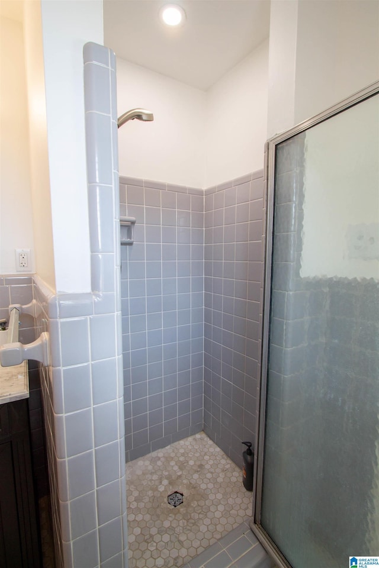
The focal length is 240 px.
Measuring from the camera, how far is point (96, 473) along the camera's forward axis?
63 centimetres

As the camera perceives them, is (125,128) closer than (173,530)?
No

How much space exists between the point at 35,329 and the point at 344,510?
1.44 meters

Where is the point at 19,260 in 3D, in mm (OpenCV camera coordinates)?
(-892, -126, 1275)

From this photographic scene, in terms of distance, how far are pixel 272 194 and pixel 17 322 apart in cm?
121

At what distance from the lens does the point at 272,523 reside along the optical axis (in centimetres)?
112

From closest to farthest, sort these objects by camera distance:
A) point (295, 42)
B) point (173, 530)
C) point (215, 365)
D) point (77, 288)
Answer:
point (77, 288), point (295, 42), point (173, 530), point (215, 365)

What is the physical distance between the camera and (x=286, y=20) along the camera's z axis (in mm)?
1028

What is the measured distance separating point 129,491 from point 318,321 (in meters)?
1.46

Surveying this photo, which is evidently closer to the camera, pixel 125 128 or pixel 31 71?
pixel 31 71

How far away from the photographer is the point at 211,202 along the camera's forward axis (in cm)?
173

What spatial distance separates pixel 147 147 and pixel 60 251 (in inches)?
50.2

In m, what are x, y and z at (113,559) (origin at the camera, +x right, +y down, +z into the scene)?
(-0.21, 0.77, 0.68)

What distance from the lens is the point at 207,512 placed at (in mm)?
1310

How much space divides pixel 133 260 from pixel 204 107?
122 cm

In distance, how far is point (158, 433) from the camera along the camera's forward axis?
173 cm

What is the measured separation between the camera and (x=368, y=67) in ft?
3.27

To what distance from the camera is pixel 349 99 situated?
77 centimetres

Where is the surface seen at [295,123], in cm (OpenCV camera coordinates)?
(45, -67, 102)

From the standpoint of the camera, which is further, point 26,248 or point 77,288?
point 26,248

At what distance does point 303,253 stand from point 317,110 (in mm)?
669

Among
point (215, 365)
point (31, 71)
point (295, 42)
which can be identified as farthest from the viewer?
point (215, 365)

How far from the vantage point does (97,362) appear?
2.02 feet
